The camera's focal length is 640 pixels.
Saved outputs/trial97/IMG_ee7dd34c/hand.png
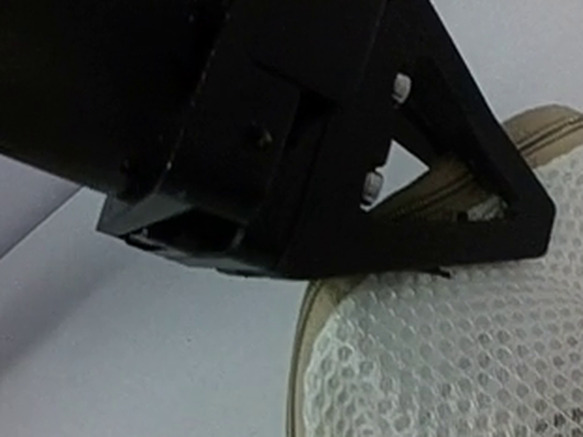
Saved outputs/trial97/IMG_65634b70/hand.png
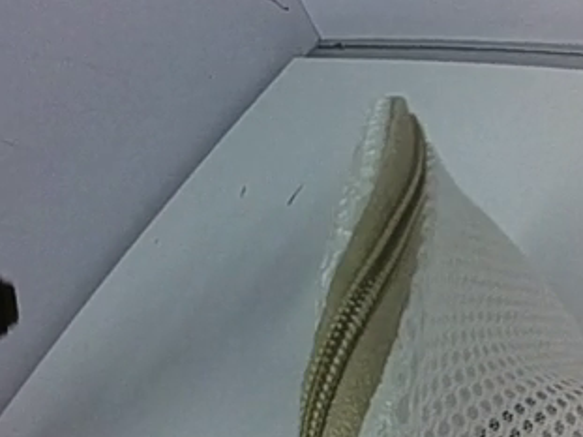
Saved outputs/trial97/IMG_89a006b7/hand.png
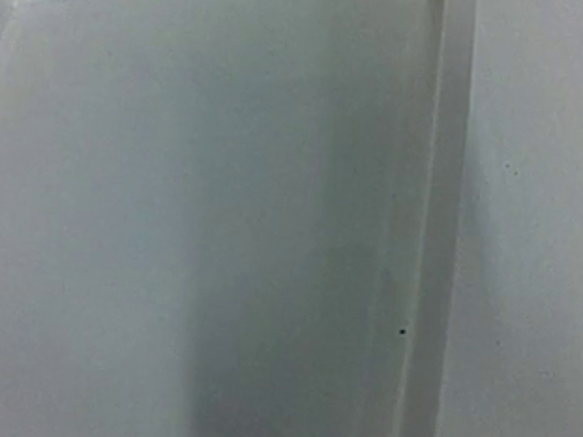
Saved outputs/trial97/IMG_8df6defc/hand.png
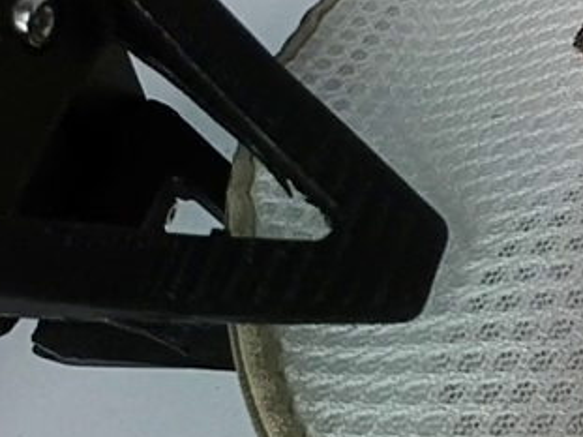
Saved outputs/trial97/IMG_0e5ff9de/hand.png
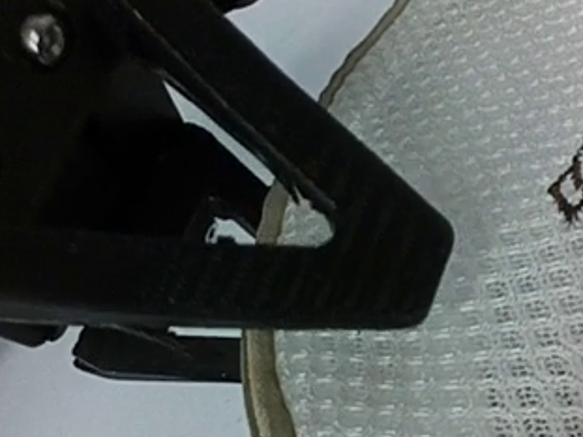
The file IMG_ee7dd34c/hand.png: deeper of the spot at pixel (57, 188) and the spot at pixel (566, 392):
The spot at pixel (57, 188).
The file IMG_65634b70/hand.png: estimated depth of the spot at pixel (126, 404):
0.480m.
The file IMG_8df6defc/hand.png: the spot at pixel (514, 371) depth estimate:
0.076m.
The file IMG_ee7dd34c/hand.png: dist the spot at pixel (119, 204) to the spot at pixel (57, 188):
0.465m.
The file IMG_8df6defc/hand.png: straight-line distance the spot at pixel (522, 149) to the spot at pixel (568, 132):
0.008m.
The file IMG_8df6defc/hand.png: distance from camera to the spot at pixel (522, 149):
0.093m.
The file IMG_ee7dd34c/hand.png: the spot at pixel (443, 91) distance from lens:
0.133m.
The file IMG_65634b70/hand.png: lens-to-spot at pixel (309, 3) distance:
0.741m.
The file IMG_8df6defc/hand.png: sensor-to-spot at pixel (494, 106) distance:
0.099m.
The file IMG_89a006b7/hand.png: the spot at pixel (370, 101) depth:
0.201m.
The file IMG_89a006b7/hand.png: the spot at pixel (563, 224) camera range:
0.176m.
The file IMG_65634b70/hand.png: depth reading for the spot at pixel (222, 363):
0.461m.
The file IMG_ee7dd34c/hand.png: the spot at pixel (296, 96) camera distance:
0.091m.
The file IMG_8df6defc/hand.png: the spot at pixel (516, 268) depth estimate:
0.083m.
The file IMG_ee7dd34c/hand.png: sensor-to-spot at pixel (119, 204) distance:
0.121m.
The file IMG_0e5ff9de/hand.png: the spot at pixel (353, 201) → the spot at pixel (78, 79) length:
0.043m.
